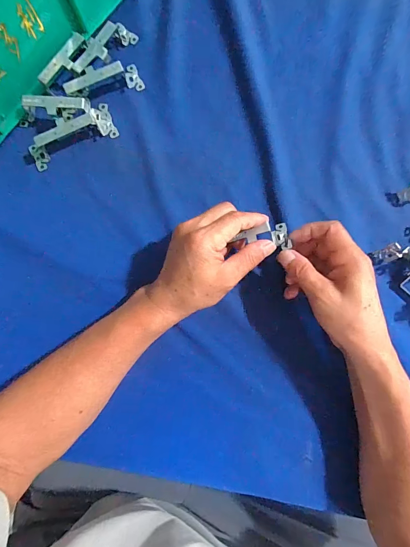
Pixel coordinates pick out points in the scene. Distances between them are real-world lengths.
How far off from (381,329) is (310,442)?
0.528 feet

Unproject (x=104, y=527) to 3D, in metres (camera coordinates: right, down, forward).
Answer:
(-0.088, 0.223, 0.265)

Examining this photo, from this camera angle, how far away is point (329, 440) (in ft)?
1.117

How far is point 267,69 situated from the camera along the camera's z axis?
1.204 feet

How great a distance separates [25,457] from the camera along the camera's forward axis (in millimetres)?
278

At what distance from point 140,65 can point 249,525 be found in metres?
0.622

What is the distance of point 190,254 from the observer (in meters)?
0.275

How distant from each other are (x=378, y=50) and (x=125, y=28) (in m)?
0.313

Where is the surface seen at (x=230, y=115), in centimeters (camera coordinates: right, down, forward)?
(3.1, -19.2, 36.5)

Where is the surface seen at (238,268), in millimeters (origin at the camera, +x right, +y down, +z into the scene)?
(33, -5, 292)

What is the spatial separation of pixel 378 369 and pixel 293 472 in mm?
162

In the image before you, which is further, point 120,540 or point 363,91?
point 363,91

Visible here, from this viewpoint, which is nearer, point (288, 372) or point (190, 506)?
point (288, 372)

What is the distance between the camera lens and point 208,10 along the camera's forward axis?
1.214 feet

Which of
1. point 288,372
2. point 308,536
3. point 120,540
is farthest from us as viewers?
point 308,536

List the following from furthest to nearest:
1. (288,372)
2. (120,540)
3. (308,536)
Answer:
1. (308,536)
2. (288,372)
3. (120,540)

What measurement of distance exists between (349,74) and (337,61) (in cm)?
2.2

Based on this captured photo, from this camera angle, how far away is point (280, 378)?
0.350 meters

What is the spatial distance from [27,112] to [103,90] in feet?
0.308

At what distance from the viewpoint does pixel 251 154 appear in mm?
360

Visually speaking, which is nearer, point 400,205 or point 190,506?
point 400,205

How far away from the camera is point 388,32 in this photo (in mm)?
371

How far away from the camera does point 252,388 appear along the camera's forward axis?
13.84 inches
